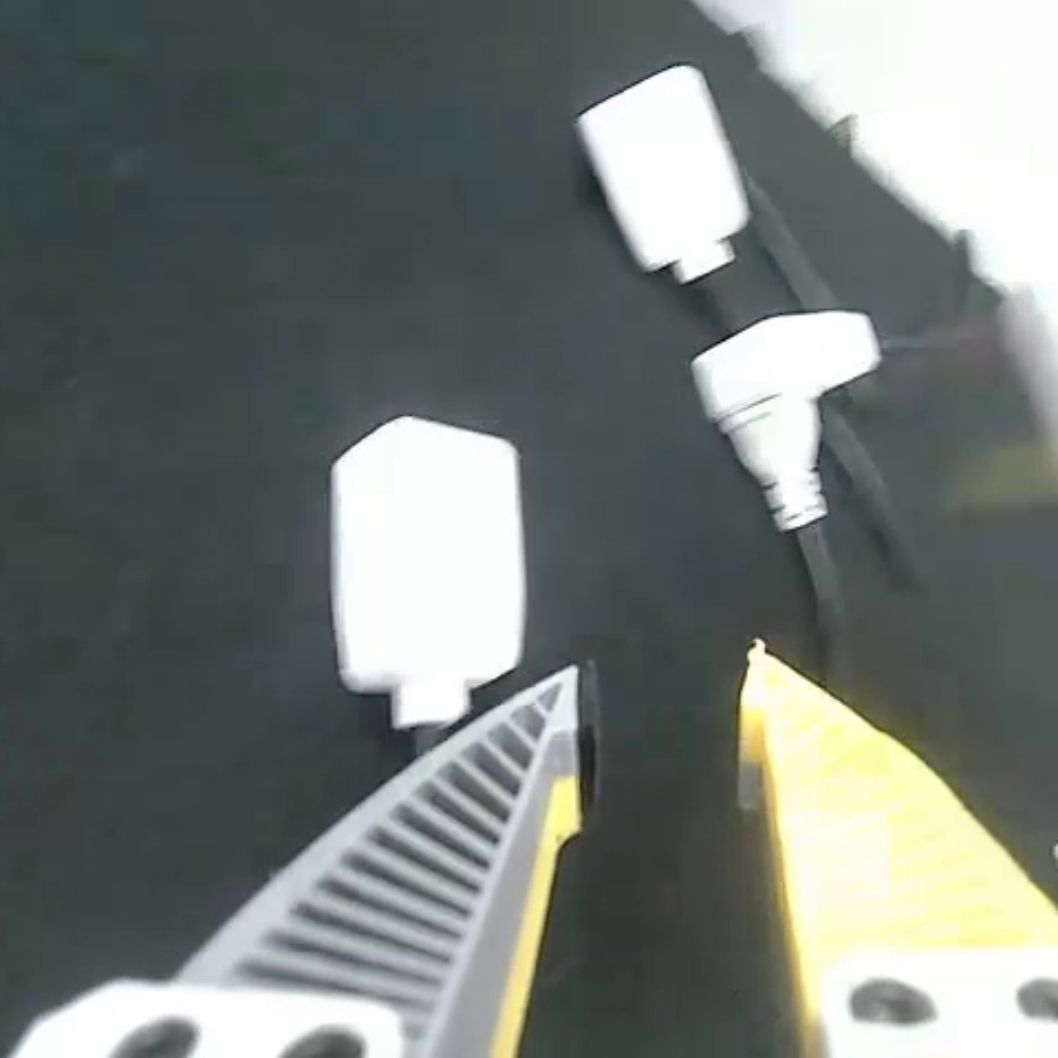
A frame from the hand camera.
So how long's the white block near (426, 547) (centimeters)? Round it.
6 cm
1.9 cm of clearance, enough for the white block near (426, 547)? True or false?
False
